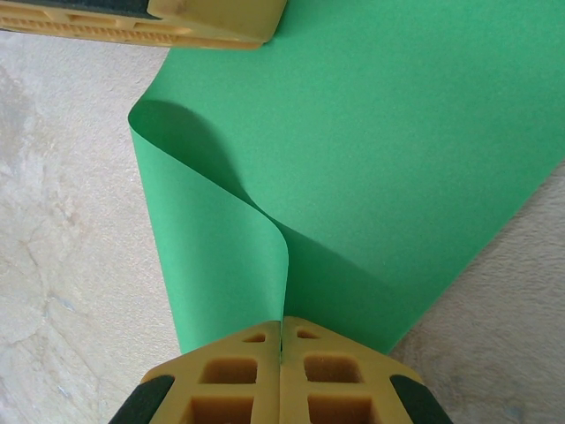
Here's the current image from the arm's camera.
### Say the depth of pixel [134, 374]. No need to be exact.
5 inches

### In terms of distance from the camera, does pixel [406, 243] exceed pixel [176, 185]?
nope

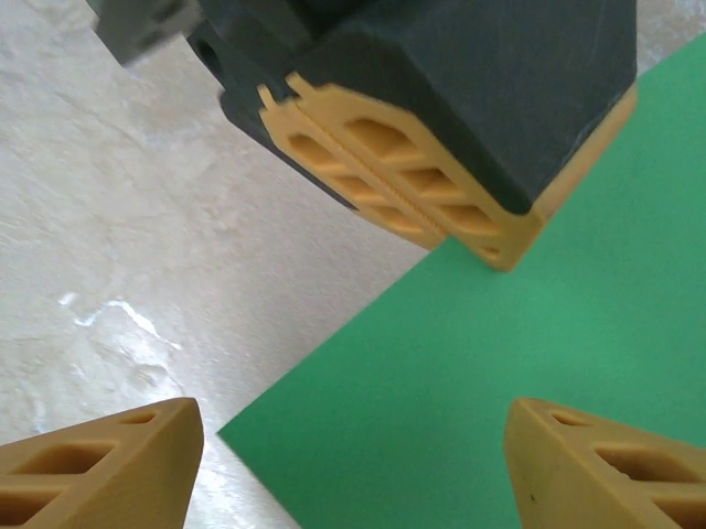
### Say the depth of pixel [88, 198]. No need to be exact.
6 inches

### In terms of distance from the camera, does pixel [225, 131] exceed pixel [373, 79]?
yep

